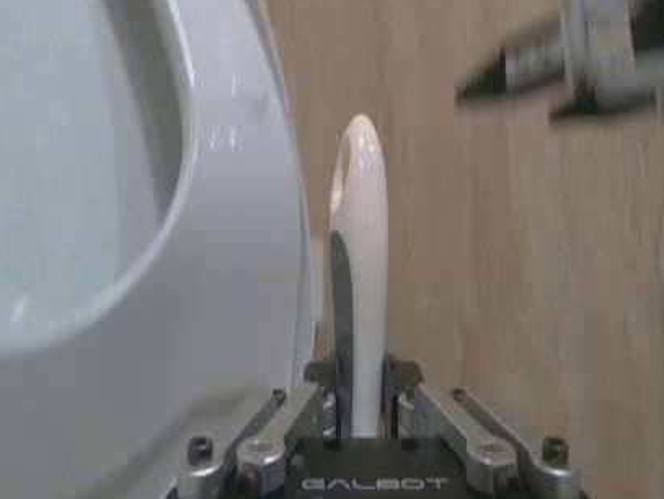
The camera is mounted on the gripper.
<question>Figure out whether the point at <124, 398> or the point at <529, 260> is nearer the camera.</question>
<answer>the point at <124, 398></answer>
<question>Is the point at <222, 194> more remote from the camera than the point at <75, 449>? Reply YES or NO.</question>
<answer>YES</answer>
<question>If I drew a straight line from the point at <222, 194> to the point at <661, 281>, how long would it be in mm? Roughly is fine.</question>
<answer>415 mm</answer>
